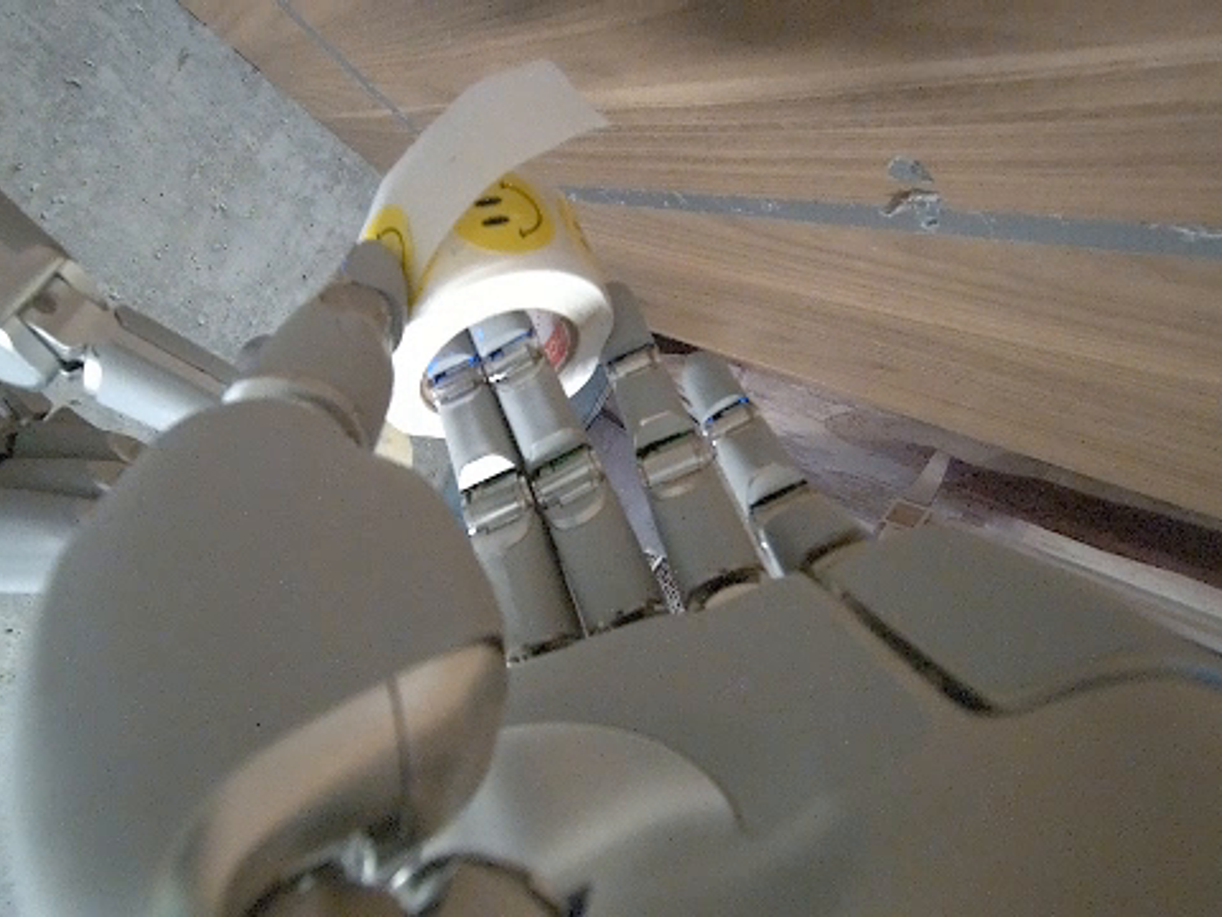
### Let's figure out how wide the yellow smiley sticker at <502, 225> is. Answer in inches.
approx. 0.8 inches

